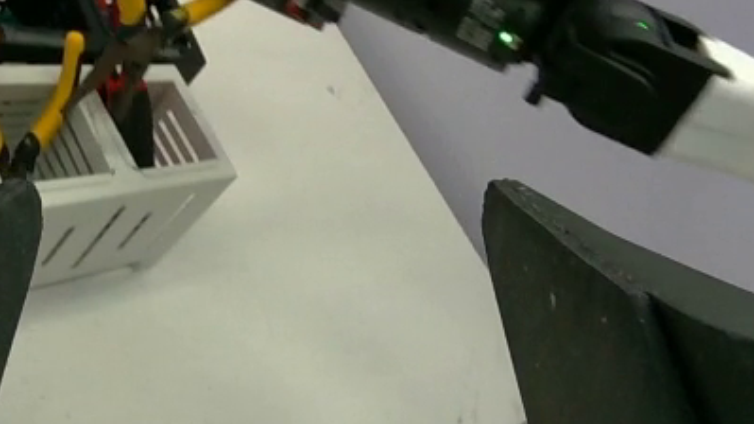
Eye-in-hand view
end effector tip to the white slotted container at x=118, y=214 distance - 34.6cm
